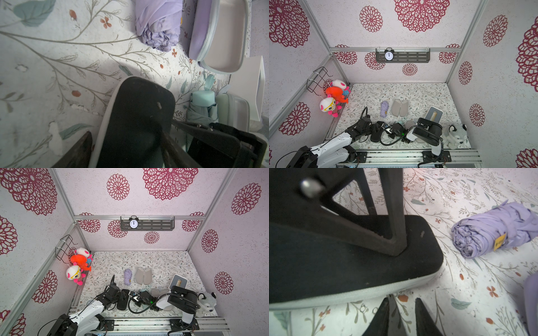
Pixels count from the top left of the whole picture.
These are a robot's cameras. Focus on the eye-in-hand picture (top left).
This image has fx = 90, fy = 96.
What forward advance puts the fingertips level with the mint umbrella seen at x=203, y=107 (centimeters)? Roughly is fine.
Approximately 8 centimeters.

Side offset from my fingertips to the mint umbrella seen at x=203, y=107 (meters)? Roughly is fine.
From here, 0.14 meters to the right.

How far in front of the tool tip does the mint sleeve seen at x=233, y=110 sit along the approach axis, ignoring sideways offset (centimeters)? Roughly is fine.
The mint sleeve seen at x=233, y=110: 10 centimeters.

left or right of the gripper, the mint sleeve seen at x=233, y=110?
The mint sleeve seen at x=233, y=110? right.

